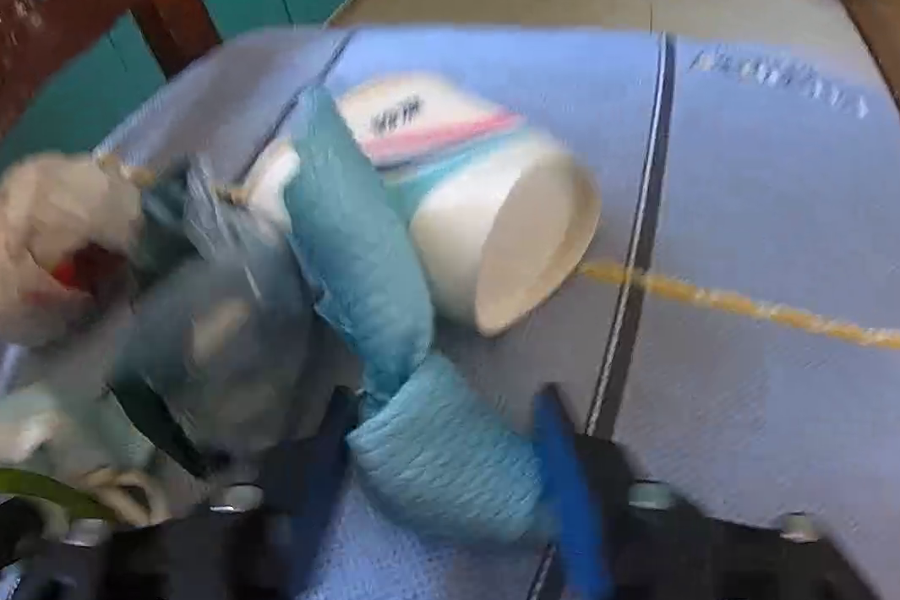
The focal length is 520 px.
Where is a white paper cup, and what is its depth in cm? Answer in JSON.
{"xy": [497, 205], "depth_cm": 10.7}
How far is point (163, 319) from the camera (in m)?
0.094
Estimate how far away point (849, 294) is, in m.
0.126
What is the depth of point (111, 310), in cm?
17.0
